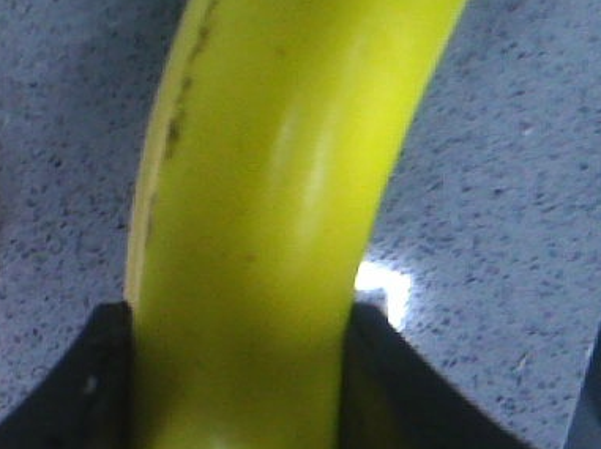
For point (144, 424) and point (549, 356), whose distance to the camera is larger? point (549, 356)
For point (586, 2) and point (16, 448), whose distance to the camera is larger? point (586, 2)
For point (303, 298) and point (82, 120), whose distance to the camera is larger? point (82, 120)
Is the camera more than 5 cm away from point (196, 238)? Yep.
Estimate, in the real 3D scene, the distance from point (303, 298) to point (586, 2). Measure in centimeters. 20.2
